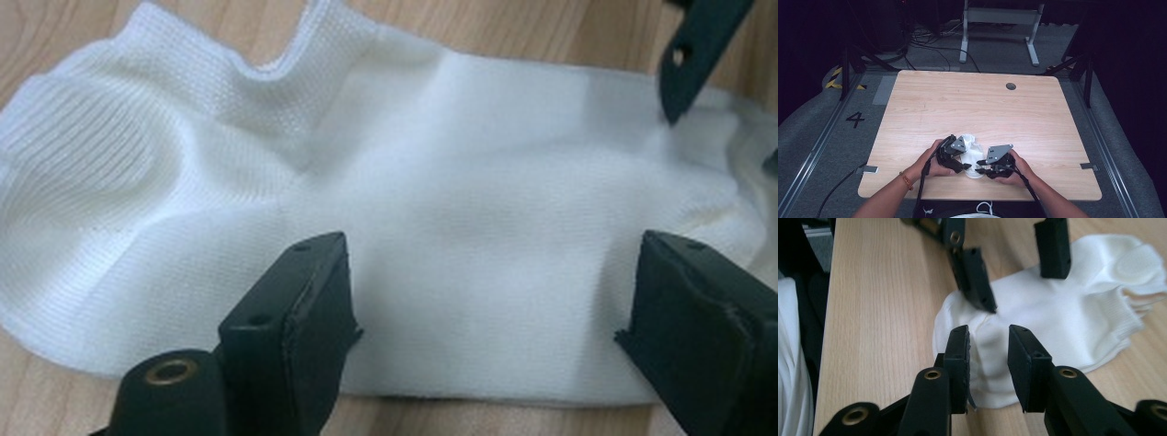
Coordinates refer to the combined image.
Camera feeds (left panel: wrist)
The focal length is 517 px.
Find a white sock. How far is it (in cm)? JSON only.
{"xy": [433, 237], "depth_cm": 10.0}
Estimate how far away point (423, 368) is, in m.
0.103
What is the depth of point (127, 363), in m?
0.090
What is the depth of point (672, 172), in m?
0.104
